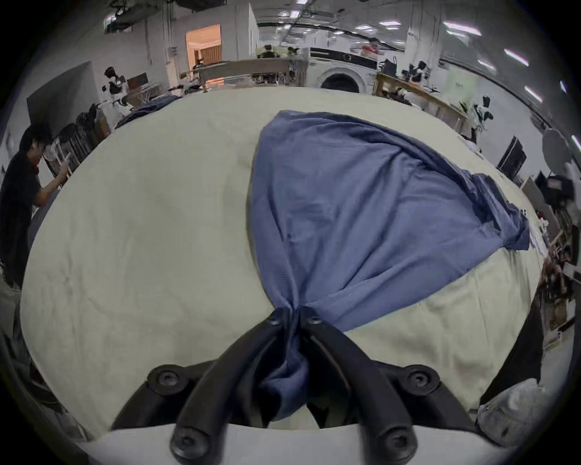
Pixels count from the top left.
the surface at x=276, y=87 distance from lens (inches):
25.3
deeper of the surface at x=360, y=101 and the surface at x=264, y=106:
surface at x=360, y=101
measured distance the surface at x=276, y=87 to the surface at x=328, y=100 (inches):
13.7
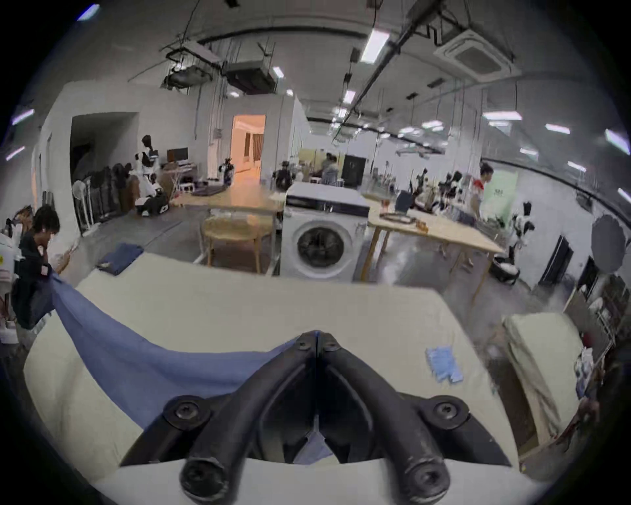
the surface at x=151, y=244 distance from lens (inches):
73.5
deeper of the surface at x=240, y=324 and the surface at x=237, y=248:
surface at x=237, y=248
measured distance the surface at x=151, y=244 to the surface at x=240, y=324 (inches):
92.1
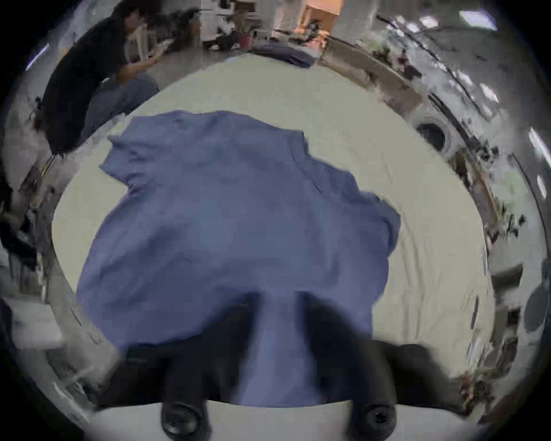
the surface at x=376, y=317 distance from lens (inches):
7.8
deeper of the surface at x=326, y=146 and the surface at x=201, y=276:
surface at x=326, y=146
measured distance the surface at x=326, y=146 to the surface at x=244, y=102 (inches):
7.6
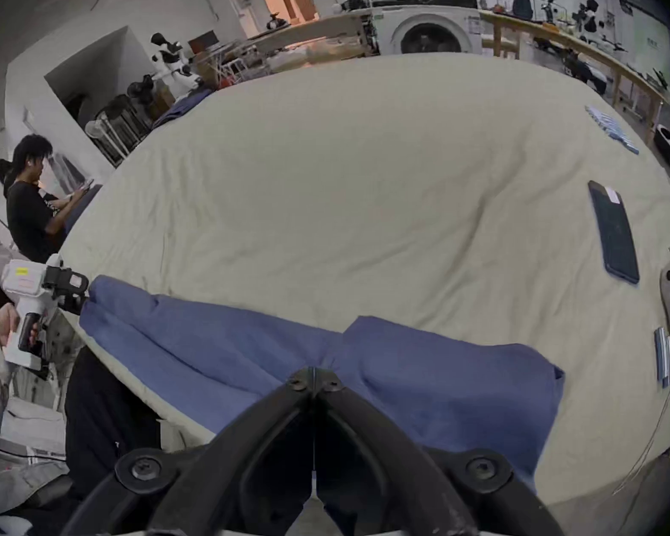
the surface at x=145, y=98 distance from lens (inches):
106.9
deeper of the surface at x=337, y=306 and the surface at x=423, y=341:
surface at x=337, y=306
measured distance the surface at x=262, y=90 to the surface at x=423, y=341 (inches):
35.9
